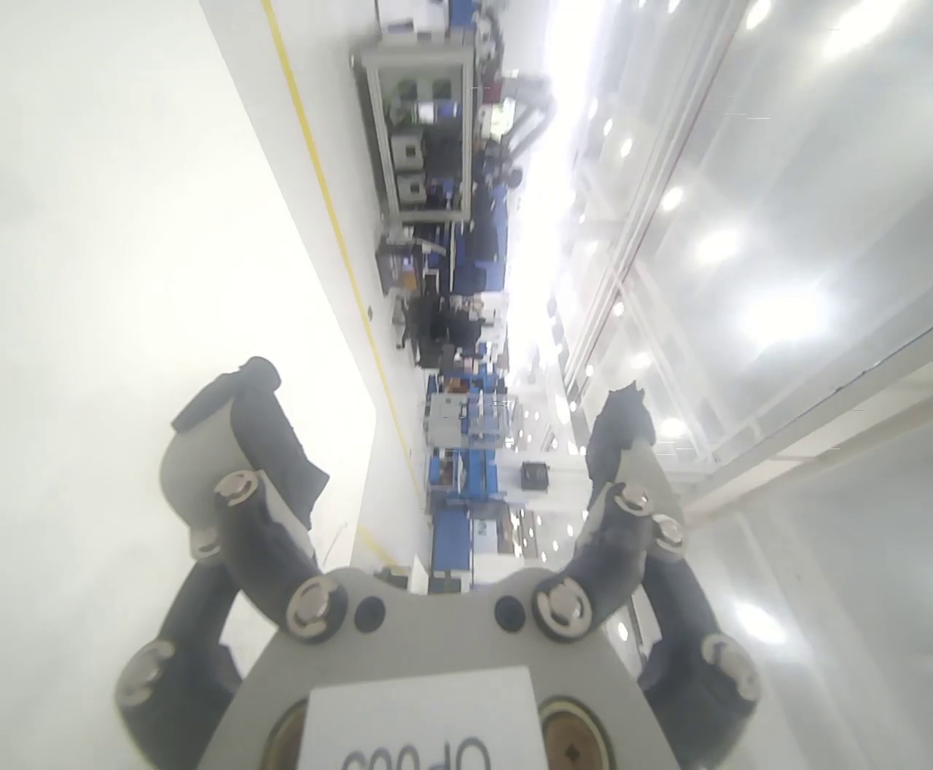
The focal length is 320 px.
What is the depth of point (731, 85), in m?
3.791
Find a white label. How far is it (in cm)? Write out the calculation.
Pixel: (474, 720)
Edges: (306, 718), (538, 718)
Apparent size = 538 - 306 = 232 px
True size: about 3.3 cm
Distance from the camera = focal length * true size / apparent size = 320 * 3.3 / 232 = 4.6 cm
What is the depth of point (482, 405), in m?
6.450
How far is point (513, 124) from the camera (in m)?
3.241
